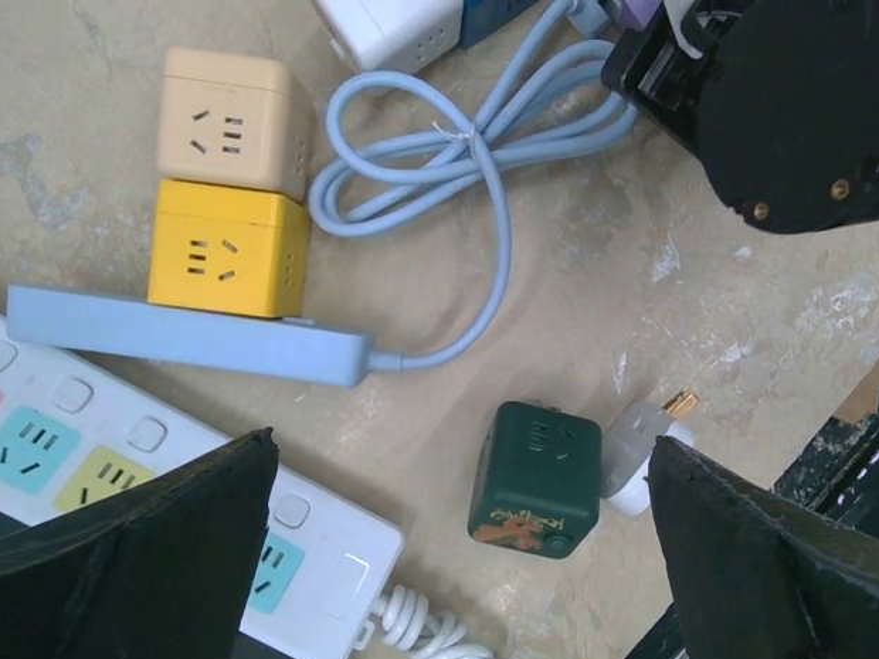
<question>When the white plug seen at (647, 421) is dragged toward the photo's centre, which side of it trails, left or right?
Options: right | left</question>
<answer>right</answer>
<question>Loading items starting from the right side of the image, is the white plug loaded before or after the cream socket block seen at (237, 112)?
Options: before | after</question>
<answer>before</answer>
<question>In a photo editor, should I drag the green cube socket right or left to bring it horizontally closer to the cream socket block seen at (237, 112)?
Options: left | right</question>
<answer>left</answer>
